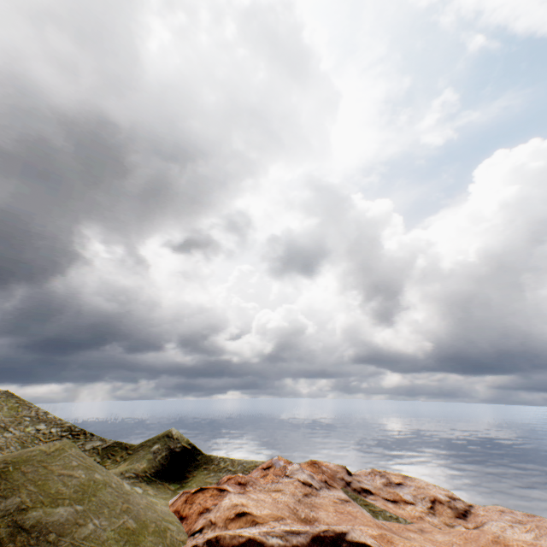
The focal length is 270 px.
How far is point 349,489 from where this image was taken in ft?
98.5

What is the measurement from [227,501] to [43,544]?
424 inches

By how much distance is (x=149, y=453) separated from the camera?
105 ft

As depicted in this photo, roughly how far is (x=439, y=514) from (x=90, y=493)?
1426 inches

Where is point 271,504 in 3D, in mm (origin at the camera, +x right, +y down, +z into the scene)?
(-158, 17078, 20203)

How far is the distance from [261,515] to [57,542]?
11.2m

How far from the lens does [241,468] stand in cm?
3114

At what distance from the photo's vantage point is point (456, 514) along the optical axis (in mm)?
31172

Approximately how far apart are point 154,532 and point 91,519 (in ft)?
12.3

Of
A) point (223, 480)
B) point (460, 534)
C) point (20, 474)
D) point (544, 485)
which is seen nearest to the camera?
point (20, 474)

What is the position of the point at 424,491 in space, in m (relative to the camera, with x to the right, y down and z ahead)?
(18.84, 27.16, 34.16)

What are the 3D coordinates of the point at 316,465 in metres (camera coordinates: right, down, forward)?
(4.92, 21.86, 31.16)

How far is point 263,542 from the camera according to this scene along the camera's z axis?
15.0 metres

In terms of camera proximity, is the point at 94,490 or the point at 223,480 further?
the point at 223,480

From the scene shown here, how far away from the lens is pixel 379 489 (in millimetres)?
32469

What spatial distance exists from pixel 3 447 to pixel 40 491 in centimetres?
2766

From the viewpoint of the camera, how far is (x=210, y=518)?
17.0 m

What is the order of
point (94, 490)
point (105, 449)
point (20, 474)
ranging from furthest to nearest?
point (105, 449) > point (94, 490) > point (20, 474)

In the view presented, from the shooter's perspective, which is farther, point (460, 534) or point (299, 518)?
point (460, 534)

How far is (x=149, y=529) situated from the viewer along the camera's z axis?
602 inches

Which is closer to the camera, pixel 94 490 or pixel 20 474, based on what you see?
pixel 20 474

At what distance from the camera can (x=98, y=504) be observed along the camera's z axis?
47.7 ft

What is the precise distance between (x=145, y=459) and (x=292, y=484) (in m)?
18.0
